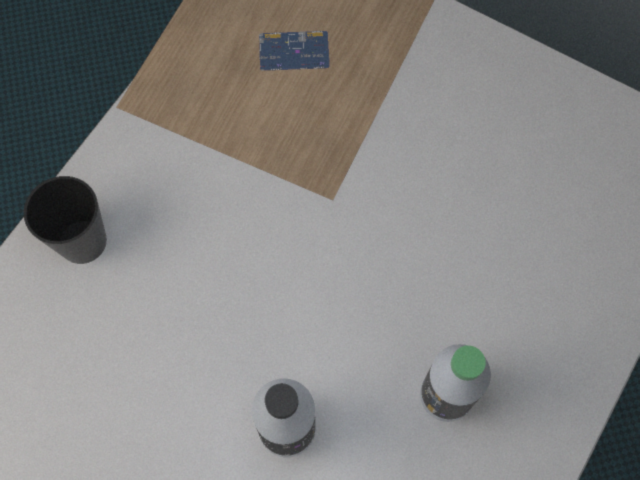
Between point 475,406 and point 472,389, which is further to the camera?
point 475,406

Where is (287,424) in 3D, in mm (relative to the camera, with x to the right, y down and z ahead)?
(-30, 168, 810)

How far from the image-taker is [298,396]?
816 millimetres

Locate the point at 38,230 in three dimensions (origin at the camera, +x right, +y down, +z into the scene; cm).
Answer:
(-30.0, -1.0, 94.7)

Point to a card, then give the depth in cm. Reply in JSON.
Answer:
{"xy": [294, 50], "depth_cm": 110.5}

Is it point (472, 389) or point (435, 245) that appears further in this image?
point (435, 245)

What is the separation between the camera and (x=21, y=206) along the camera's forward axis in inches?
71.79

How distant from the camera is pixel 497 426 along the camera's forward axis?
93.9cm

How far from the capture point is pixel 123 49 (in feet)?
6.431

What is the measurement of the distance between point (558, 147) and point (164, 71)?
0.486 metres

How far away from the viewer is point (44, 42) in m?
1.967

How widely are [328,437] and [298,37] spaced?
0.495 meters

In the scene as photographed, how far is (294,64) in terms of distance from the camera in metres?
1.097

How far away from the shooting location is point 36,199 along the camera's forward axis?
3.094 ft

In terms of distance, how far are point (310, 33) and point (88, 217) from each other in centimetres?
35.8

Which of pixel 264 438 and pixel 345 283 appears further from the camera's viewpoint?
pixel 345 283

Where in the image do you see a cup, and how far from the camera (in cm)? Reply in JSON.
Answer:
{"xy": [66, 218], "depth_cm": 100.4}

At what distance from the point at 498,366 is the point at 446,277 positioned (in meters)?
0.114

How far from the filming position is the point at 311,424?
83.4 centimetres
